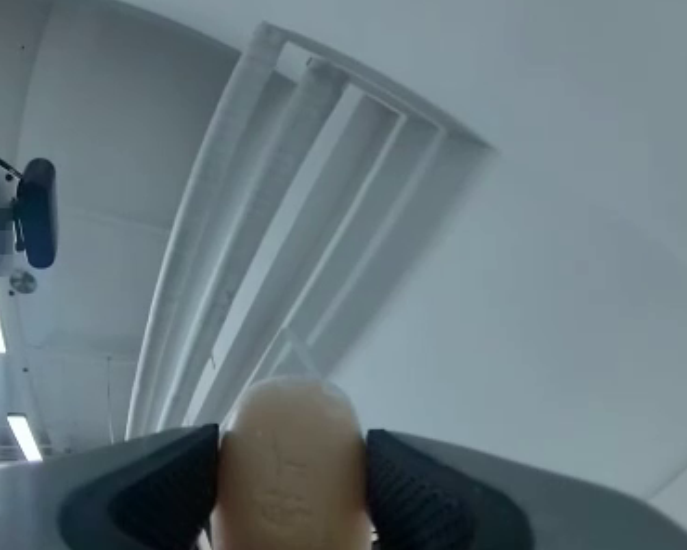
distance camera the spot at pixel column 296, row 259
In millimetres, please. 1184 mm
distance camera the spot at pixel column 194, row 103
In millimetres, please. 1649 mm
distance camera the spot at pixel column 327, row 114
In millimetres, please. 863 mm
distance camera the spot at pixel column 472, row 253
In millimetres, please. 738 mm
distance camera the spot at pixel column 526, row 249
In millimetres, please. 644 mm
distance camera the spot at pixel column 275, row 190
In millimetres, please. 928 mm
